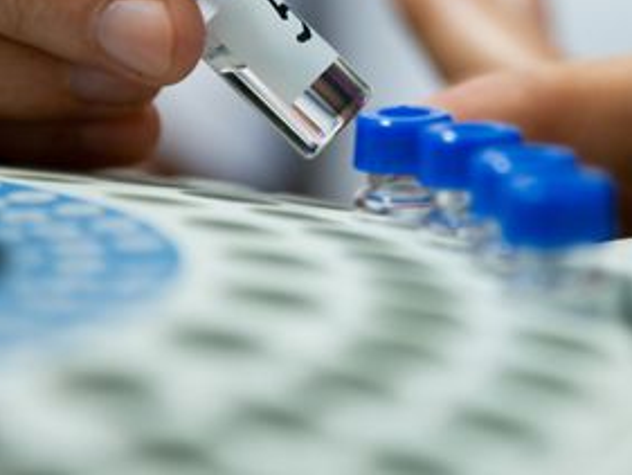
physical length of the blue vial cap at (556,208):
11 mm
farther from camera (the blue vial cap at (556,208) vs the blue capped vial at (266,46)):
the blue capped vial
